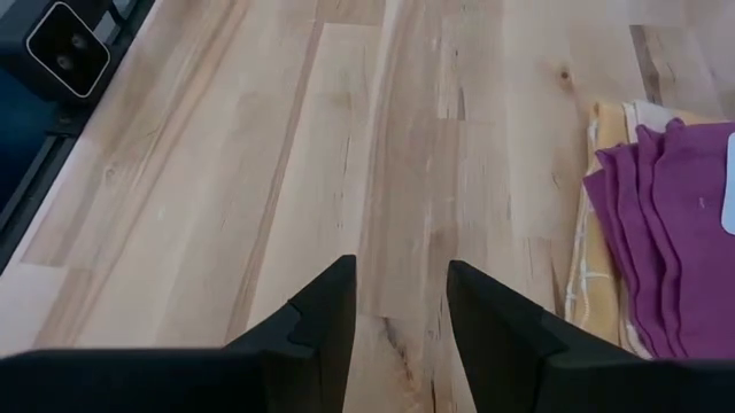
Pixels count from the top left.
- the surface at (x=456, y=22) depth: 27.2 cm.
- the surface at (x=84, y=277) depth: 19.7 cm.
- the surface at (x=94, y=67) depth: 24.0 cm.
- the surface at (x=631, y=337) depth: 15.9 cm.
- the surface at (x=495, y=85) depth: 24.5 cm.
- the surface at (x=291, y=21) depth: 27.8 cm.
